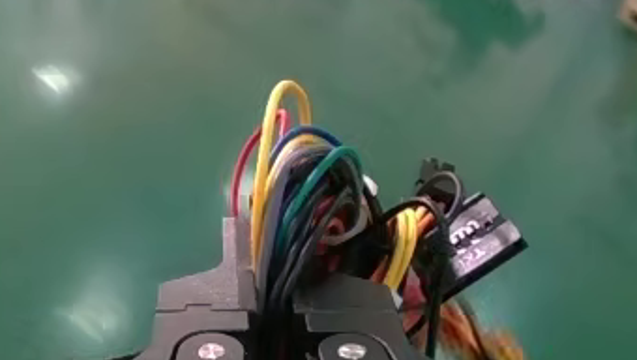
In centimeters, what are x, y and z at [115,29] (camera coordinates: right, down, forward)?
(-65.6, -48.3, 259.5)

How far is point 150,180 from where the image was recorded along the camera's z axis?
2039 millimetres

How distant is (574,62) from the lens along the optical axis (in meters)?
3.981

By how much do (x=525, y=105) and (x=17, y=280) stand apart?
7.638 ft

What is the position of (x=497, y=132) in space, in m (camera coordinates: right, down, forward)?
(0.641, -0.169, 3.120)

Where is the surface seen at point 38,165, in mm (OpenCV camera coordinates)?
(-683, -35, 1929)

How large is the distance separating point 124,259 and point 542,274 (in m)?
1.319

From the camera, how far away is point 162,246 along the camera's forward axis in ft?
6.098

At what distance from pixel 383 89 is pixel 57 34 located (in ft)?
3.840

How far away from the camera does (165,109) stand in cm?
233.0

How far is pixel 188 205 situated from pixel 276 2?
1.406 meters

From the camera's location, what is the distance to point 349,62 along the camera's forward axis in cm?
307.1

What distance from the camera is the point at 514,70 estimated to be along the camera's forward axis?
144.00 inches

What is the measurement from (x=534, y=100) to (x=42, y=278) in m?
2.381

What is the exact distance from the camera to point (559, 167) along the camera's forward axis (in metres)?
3.096

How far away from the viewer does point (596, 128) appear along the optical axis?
11.411 feet

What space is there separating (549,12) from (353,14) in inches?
58.15

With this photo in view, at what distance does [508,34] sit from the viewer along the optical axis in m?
3.959
